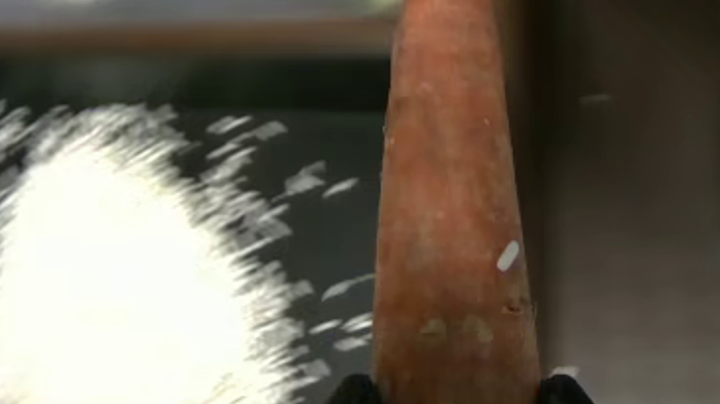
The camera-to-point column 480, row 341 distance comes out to 8cm.
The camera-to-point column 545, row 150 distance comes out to 23cm.
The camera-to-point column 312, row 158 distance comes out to 25cm.
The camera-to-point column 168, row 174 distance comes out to 27cm.
